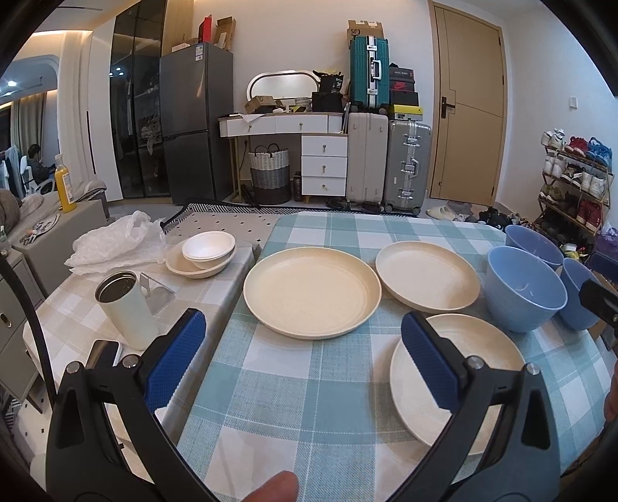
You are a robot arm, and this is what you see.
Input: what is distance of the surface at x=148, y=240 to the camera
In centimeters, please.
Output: I'd estimate 72.5 cm.
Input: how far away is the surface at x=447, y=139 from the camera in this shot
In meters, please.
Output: 2.370 m from the camera.
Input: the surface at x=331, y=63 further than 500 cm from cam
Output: Nope
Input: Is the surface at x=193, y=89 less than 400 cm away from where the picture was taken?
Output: Yep
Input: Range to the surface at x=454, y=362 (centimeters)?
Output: Around 6.5 cm.
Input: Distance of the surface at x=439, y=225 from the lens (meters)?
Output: It's roughly 0.716 m from the lens.
